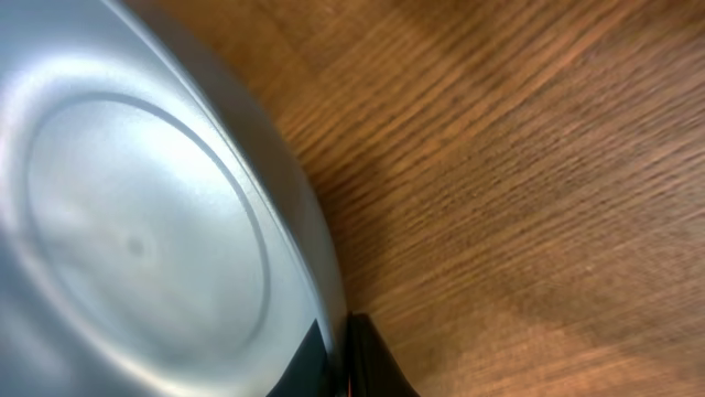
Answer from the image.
| pixel 320,363 distance from viewpoint (centimetres) | 6.5 |
| d(pixel 495,133, pixel 665,78) (centimetres) | 4.0 |
| pixel 457,39 distance from viewpoint (centimetres) | 9.9 |
